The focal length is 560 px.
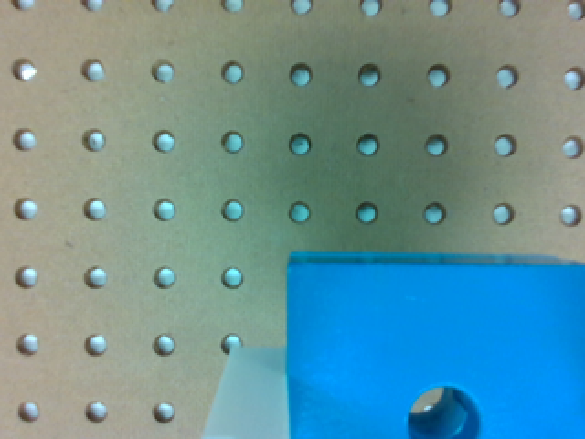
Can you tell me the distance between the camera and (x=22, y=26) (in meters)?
0.204

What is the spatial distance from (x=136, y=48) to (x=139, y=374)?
0.120 m

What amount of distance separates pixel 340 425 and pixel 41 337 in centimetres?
14.6

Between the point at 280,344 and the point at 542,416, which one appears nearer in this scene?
the point at 542,416

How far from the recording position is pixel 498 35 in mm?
207

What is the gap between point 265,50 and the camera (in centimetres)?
20.6

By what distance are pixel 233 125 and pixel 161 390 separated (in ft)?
0.337

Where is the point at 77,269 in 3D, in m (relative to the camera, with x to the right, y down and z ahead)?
(-0.080, 0.019, 0.209)

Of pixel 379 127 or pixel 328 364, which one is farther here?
pixel 379 127

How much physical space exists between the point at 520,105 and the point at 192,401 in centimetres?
16.4

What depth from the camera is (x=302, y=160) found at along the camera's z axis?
0.208 meters

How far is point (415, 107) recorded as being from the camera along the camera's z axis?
20.7 centimetres

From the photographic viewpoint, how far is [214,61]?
20.6 centimetres

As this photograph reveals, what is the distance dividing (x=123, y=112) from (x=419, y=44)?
4.37 inches

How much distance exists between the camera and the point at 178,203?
20.8 centimetres

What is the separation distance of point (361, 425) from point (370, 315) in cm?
2.1

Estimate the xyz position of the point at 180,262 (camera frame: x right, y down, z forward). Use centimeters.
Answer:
(-4.2, 1.6, 20.9)

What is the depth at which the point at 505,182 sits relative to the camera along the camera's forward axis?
0.209 m

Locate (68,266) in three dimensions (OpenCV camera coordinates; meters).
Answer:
(-0.083, 0.018, 0.209)

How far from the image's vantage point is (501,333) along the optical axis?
0.351ft

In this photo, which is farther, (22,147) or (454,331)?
(22,147)
